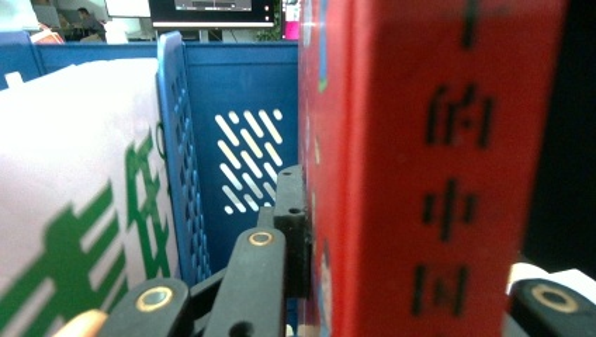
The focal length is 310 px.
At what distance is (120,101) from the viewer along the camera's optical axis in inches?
3.32

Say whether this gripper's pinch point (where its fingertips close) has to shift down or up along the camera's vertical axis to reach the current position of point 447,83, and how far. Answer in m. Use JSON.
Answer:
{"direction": "up", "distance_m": 0.016}

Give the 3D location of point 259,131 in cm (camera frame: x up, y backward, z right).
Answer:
(2.8, -22.9, -2.8)

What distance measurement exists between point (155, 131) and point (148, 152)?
1.4 centimetres

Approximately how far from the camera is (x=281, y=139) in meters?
0.237

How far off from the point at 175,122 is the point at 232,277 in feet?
0.317

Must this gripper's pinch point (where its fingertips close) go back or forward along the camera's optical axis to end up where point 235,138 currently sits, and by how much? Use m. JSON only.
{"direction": "forward", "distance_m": 0.115}

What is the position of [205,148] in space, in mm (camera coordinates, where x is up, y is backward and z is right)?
(15, -224, -67)

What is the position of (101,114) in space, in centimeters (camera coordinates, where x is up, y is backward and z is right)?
(1.3, -7.3, -4.7)

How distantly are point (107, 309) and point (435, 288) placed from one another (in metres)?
0.061

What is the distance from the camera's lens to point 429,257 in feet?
0.127

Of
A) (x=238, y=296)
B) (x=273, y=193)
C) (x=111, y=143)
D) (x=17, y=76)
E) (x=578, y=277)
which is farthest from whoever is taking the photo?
(x=578, y=277)

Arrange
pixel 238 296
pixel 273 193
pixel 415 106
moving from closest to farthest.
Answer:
pixel 415 106 → pixel 238 296 → pixel 273 193

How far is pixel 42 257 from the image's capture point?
0.163 ft

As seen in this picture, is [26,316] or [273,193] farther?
[273,193]

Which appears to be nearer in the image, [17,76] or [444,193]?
[444,193]

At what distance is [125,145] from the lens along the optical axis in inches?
3.35

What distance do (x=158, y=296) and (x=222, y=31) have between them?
1.805 metres

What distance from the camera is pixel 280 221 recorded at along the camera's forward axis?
87 millimetres

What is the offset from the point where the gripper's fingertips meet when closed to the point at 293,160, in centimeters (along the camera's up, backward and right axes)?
(1.3, -13.4, -1.3)

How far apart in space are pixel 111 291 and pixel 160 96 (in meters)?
0.076

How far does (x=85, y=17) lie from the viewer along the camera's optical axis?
12.209 ft

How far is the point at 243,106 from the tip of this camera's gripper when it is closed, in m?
0.127

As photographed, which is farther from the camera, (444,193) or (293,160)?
(293,160)

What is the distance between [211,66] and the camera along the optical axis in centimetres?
20.2

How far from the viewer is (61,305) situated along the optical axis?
50 millimetres

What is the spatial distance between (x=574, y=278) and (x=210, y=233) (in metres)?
0.451
